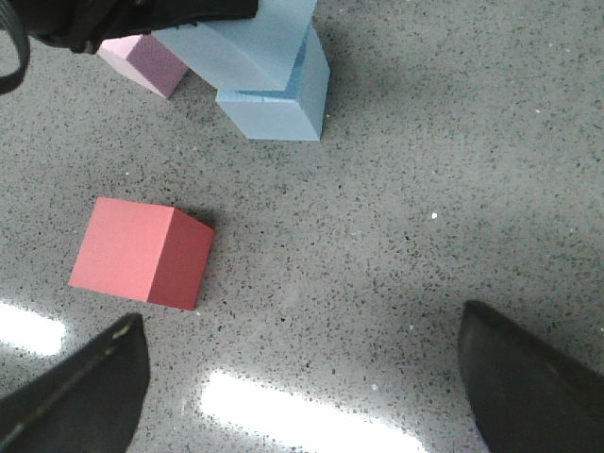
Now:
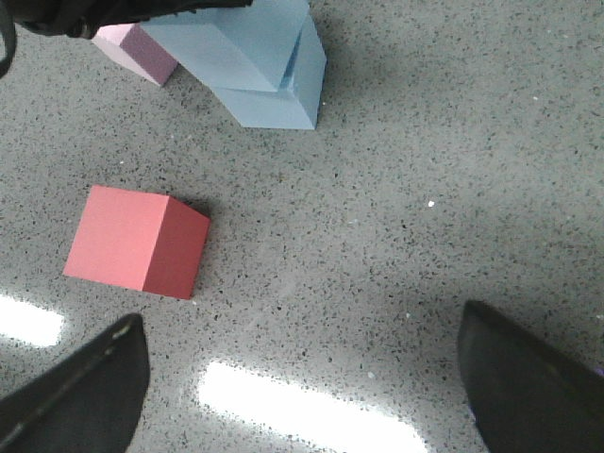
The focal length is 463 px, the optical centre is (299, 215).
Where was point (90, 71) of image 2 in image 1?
[96, 83]
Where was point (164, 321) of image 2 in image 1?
[168, 332]
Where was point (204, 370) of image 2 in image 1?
[207, 381]
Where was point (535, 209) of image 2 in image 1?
[538, 221]
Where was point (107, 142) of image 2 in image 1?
[112, 154]
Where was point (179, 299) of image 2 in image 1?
[183, 310]
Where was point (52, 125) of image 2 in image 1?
[58, 136]
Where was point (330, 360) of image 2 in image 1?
[334, 372]
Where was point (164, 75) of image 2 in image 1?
[170, 87]
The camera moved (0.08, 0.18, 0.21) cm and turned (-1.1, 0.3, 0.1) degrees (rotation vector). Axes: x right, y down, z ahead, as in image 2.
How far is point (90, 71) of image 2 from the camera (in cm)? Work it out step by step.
In image 1: (96, 83)
Lens distortion: small
With the camera's turn undone = (96, 83) rotated by (1.1, -0.3, -0.1) degrees = (92, 73)
Parallax in x = 92 − 90 = 2 px, too small to triangulate
Depth by eye ≈ 42.3 cm
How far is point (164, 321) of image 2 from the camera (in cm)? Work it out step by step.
In image 1: (168, 332)
Lens distortion: small
With the camera's turn undone = (168, 332) rotated by (1.1, -0.3, -0.1) degrees = (166, 323)
Parallax in x = 166 − 164 = 2 px, too small to triangulate
Depth by eye ≈ 33.9 cm
